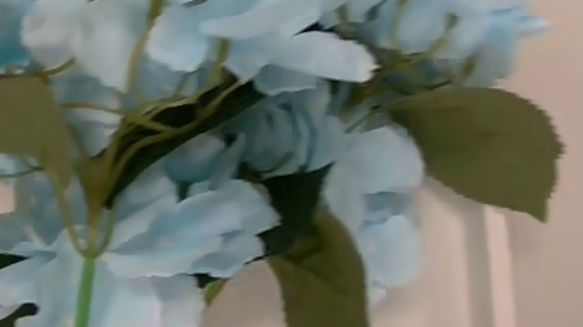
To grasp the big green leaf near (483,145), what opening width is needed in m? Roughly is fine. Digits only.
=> 0.08
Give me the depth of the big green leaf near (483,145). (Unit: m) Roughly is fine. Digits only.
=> 0.28
